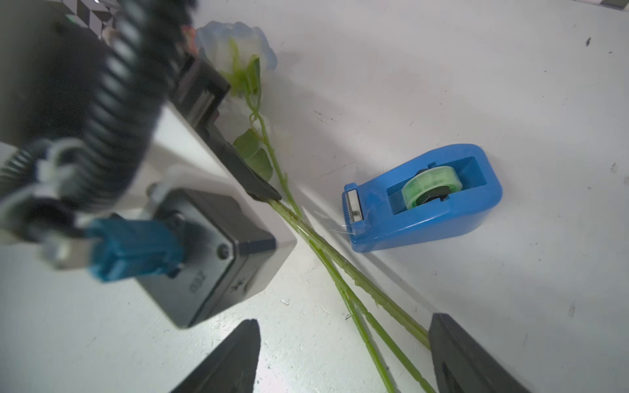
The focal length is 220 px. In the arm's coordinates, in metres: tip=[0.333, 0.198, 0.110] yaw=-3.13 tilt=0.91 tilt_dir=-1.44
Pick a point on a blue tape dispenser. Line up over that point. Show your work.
Blue tape dispenser: pixel (425, 201)
Spot straight below the gripper: (343, 319)
Gap right in the picture ≈ 0.068 m
Gap up in the picture ≈ 0.078 m
Picture right, in the arm's axes = (cos(yaw), sin(yaw)) = (cos(-3.13), sin(-3.13)) = (-1.000, -0.012)
Picture up, in the arm's axes = (-sin(yaw), cos(yaw)) = (0.012, -1.000)
Move = gap right × picture right + gap up × picture up = 0.068 × (-1.000, -0.012) + 0.078 × (0.012, -1.000) = (-0.067, -0.079) m
Target = tip + move = (0.333, 0.198) + (-0.067, -0.079) = (0.266, 0.119) m
Length of the move = √((-0.067)² + (-0.079)²) = 0.104 m
Lined up to begin with (within 0.02 m)? 0.104 ≥ 0.02, so no
